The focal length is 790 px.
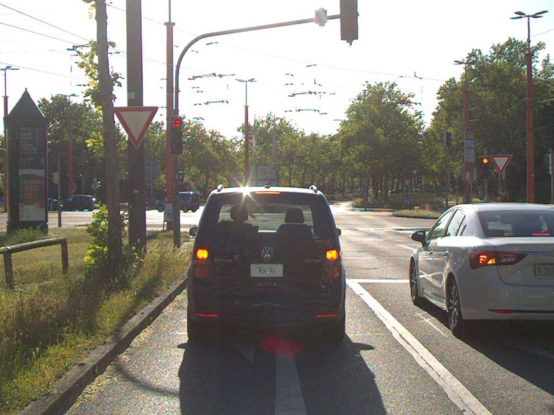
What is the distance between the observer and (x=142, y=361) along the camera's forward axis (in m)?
7.58

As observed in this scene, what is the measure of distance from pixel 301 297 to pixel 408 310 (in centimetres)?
342

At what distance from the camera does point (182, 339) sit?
8445mm

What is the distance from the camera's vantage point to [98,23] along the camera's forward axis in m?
12.2

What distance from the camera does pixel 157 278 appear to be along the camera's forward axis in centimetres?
1298

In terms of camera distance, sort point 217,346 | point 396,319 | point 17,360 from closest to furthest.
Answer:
point 17,360, point 217,346, point 396,319

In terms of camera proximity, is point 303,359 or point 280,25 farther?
point 280,25

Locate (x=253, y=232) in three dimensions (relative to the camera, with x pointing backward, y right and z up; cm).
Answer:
(-973, -29, -30)

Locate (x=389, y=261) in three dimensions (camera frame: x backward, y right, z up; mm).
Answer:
(-19348, 2765, -1265)

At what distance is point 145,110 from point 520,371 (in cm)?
922

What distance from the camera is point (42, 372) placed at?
20.1ft

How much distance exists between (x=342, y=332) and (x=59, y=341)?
2.92 m

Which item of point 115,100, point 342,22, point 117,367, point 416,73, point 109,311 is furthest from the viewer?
point 416,73

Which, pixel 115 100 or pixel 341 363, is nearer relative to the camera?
pixel 341 363

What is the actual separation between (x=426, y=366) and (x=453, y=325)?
242 centimetres

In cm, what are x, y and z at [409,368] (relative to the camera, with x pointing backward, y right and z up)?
(-718, 121, -140)

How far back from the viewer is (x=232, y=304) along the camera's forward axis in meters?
7.88

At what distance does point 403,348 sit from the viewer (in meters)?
8.16

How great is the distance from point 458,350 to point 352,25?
10180 millimetres

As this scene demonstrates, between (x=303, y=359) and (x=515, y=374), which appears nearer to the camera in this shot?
(x=515, y=374)

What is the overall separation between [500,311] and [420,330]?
4.13ft

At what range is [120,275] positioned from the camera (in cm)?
1216

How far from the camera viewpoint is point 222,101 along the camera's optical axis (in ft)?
107
